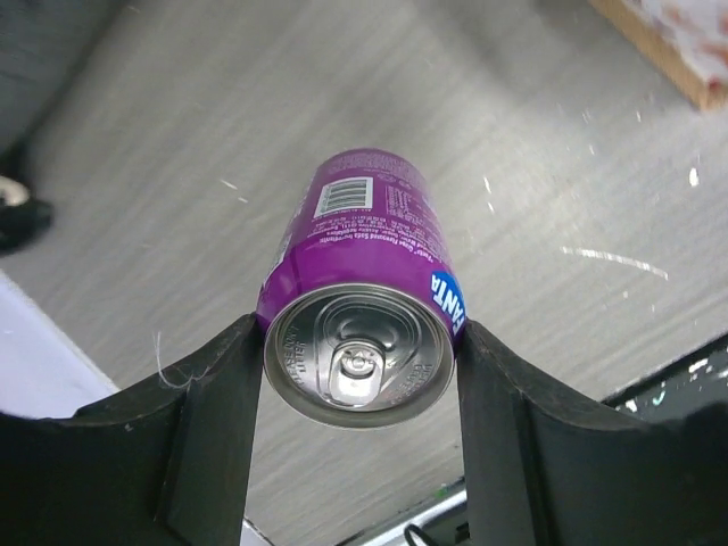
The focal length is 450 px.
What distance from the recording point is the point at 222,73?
0.339 meters

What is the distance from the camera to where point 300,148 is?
0.346m

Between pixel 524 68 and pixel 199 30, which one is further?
pixel 199 30

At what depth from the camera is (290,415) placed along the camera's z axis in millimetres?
425

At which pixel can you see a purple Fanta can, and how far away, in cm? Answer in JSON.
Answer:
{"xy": [363, 302], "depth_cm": 11.9}

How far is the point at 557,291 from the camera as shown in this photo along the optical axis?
0.345 m

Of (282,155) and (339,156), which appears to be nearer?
(339,156)

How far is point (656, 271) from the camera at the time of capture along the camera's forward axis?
32.7cm

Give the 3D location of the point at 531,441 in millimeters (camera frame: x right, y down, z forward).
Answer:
(29, 29, 77)

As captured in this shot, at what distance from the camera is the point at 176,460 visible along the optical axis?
76 millimetres

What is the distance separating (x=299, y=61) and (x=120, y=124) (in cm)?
16.3

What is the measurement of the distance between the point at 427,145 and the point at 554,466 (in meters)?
0.290

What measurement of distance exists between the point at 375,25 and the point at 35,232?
1.125 feet

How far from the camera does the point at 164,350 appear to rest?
428 mm

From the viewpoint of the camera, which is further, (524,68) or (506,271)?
(506,271)

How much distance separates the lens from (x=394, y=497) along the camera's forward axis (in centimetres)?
43.4

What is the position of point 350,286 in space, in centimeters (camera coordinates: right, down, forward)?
(-0.3, 0.3, 11.5)

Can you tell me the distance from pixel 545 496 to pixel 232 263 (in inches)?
13.75
